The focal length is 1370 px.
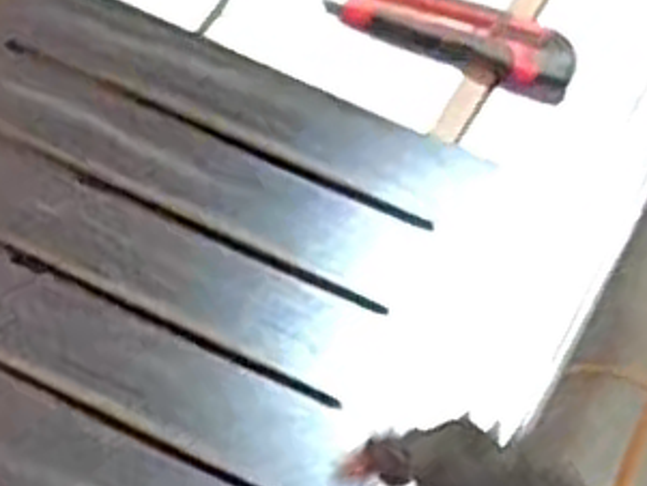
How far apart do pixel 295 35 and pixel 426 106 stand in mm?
90

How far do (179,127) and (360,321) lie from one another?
152 mm

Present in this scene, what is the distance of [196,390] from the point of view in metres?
0.665

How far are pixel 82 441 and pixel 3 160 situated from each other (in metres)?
0.174

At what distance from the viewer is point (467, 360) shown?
68.3 centimetres

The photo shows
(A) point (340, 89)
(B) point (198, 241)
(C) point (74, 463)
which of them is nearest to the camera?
(C) point (74, 463)

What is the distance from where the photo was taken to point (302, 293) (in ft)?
2.322

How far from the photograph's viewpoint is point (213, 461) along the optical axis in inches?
25.57

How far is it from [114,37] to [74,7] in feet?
0.103

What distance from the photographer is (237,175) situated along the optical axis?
74.1cm

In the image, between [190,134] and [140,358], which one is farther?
[190,134]

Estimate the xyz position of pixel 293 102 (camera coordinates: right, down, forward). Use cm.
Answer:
(-1.7, -7.9, 76.7)

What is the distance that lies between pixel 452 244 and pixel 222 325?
0.129 metres

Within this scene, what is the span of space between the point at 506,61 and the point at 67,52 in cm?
24.9

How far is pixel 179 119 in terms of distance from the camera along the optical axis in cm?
75.7

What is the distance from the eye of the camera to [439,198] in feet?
2.420

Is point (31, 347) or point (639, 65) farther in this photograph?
point (639, 65)

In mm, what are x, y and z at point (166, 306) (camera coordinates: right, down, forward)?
(-79, 32, 690)

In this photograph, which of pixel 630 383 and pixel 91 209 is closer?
pixel 91 209

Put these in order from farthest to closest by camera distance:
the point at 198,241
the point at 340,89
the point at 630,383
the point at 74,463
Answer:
the point at 630,383
the point at 340,89
the point at 198,241
the point at 74,463

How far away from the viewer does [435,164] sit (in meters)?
0.752

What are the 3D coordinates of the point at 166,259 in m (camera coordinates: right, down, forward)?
(-0.081, 0.008, 0.709)

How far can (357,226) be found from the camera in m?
0.731
